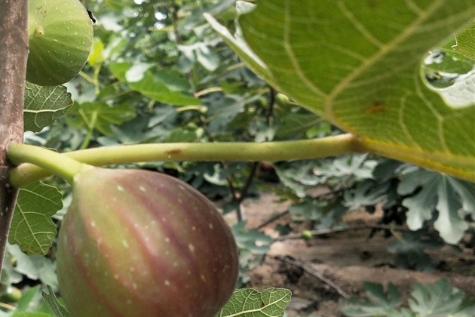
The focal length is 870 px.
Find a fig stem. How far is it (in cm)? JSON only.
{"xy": [192, 155], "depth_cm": 22.5}
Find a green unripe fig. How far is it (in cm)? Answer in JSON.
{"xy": [142, 260], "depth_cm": 22.1}
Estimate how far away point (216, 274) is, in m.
0.233
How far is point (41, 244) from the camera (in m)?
0.359
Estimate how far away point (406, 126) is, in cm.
21.7
